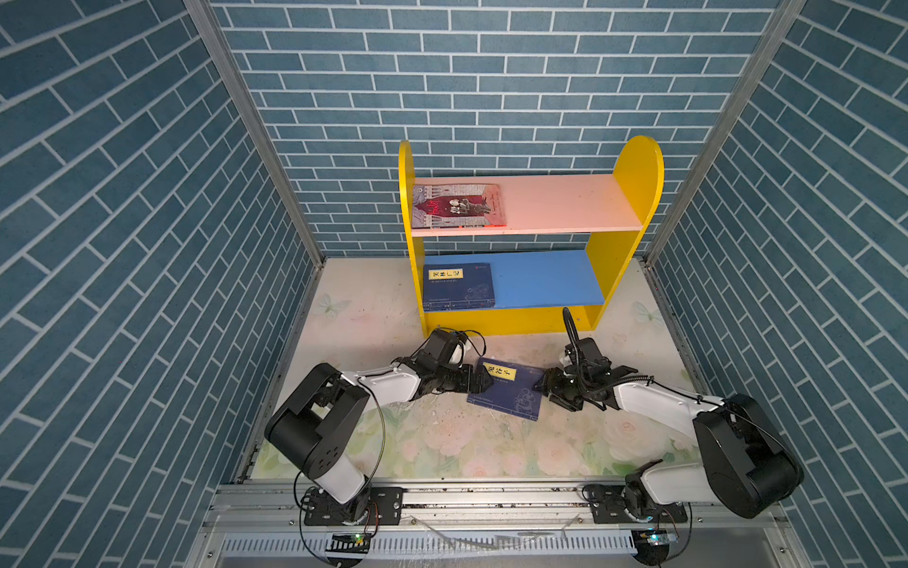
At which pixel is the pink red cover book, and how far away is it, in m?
(460, 205), 0.767 m
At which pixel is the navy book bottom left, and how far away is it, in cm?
(460, 285), 94.7 cm
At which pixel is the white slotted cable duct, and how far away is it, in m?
(613, 541), 0.715 m
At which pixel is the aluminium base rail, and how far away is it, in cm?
(286, 524), 73.0 cm
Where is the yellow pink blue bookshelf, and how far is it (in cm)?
(616, 203), 79.0 cm
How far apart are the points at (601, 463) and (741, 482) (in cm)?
42.5
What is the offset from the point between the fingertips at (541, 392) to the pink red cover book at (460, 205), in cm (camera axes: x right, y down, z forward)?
-20.7, -45.3, -13.8
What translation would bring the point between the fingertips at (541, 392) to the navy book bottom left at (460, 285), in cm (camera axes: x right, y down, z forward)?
-21.3, -27.8, 4.2
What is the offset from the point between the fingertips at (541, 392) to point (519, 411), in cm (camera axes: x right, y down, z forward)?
-6.1, 4.3, -1.8
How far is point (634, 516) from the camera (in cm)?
72.1
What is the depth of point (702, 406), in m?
0.493
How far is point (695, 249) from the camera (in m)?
1.046
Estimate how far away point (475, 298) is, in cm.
91.7
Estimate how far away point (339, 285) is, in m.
1.185
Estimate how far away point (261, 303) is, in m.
0.950
